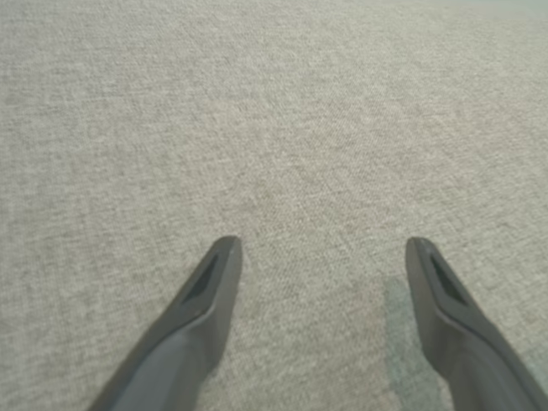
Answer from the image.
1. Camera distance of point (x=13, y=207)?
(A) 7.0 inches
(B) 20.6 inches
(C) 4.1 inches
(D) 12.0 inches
C
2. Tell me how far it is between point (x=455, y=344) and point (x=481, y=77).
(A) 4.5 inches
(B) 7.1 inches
B
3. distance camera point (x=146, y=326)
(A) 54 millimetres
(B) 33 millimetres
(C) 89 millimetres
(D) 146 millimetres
C
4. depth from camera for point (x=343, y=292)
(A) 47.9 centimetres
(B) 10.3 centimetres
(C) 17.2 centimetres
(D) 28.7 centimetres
B
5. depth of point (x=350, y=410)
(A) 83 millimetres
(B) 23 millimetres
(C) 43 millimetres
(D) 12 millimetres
A
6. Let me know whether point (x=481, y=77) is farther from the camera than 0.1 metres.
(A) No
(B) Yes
B
